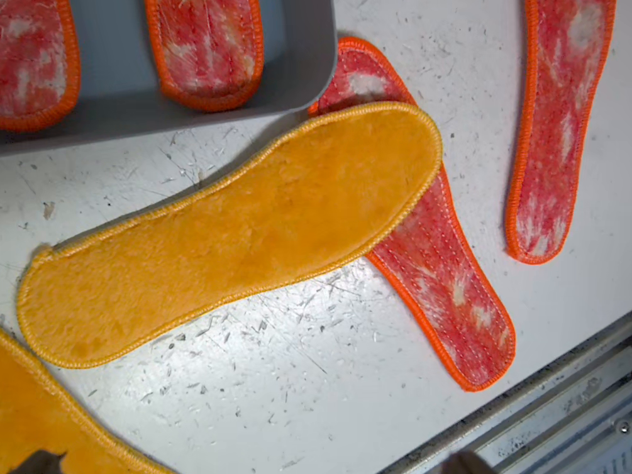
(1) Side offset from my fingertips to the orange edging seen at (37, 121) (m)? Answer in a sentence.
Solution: Measured sideways from the fingers, the position of the orange edging seen at (37, 121) is 0.098 m to the left.
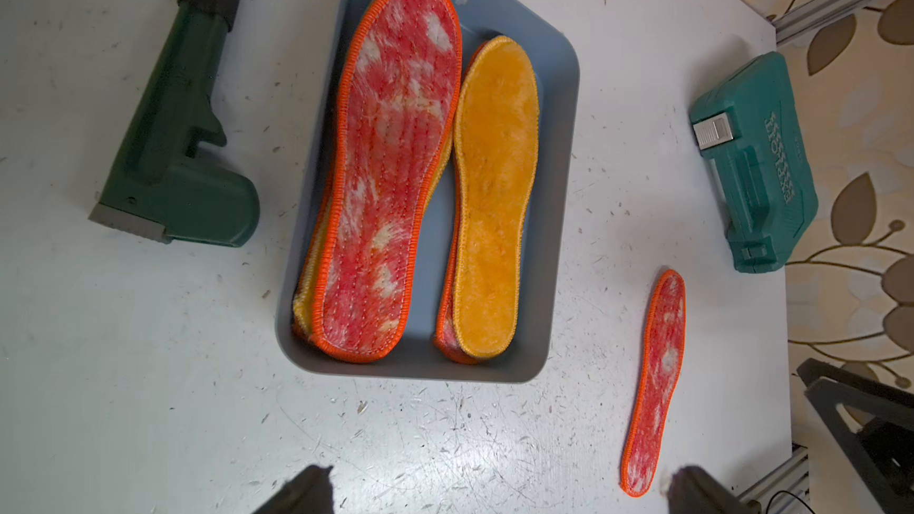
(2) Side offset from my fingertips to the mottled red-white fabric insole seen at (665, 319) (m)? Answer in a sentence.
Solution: Measured sideways from the fingers, the position of the mottled red-white fabric insole seen at (665, 319) is 0.191 m to the right.
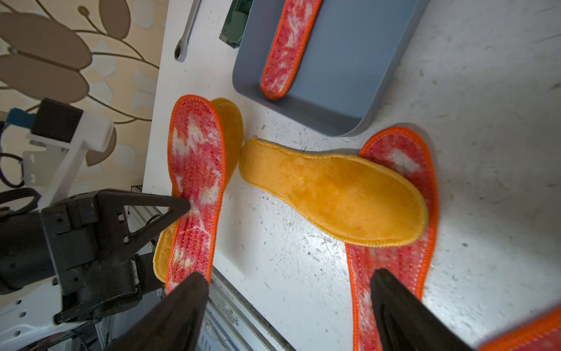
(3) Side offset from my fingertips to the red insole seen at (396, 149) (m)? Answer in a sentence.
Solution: Measured sideways from the fingers, the position of the red insole seen at (396, 149) is 0.097 m to the right.
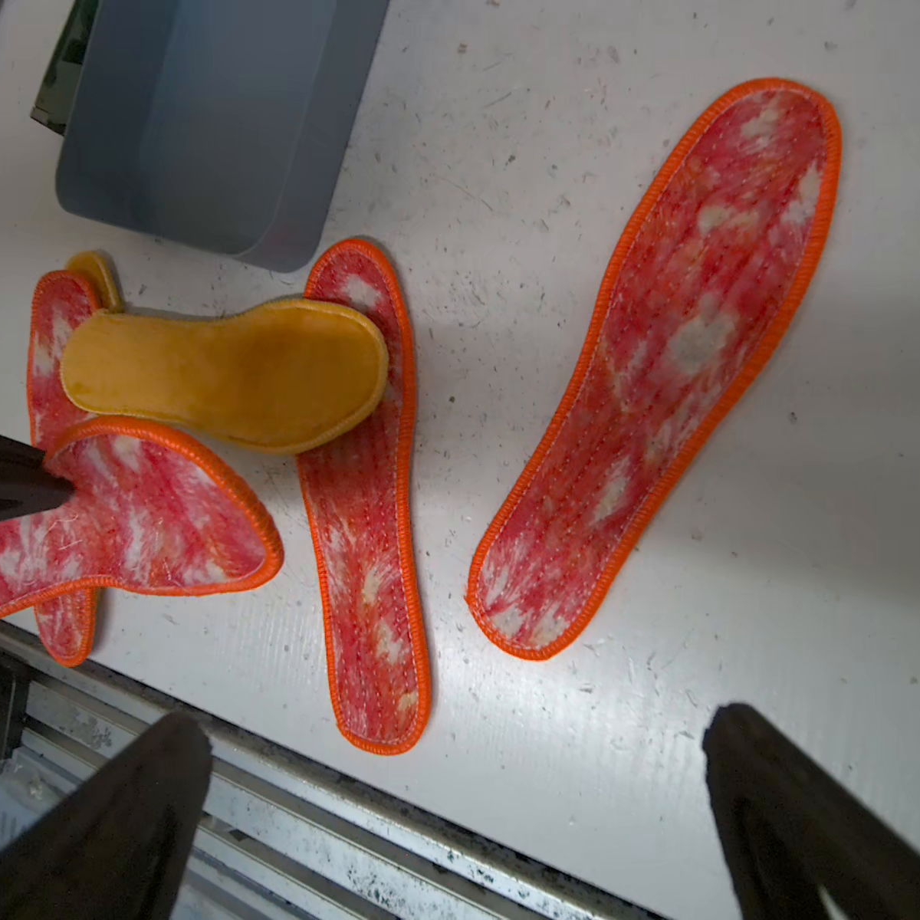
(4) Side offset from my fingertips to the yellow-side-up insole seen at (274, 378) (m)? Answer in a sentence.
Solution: Measured sideways from the fingers, the position of the yellow-side-up insole seen at (274, 378) is 0.095 m to the left.
